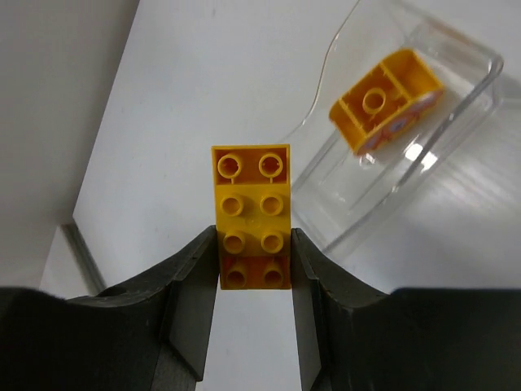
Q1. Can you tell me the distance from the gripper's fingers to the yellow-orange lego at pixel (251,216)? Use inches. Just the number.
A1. 0.7

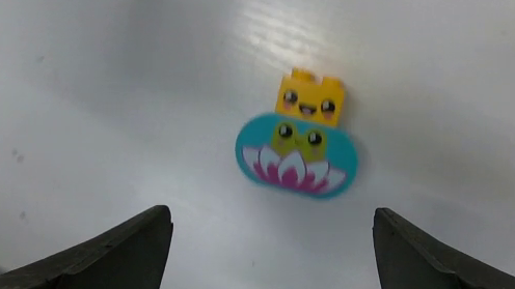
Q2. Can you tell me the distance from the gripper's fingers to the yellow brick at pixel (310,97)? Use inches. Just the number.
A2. 2.9

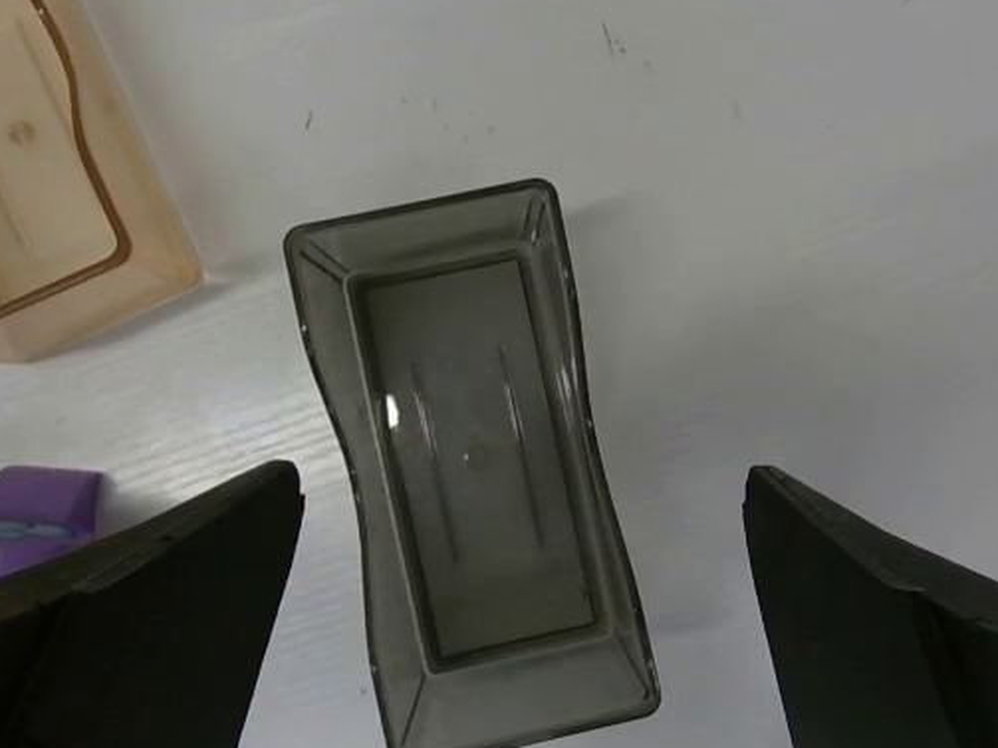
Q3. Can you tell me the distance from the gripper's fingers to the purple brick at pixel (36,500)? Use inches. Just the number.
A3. 7.8

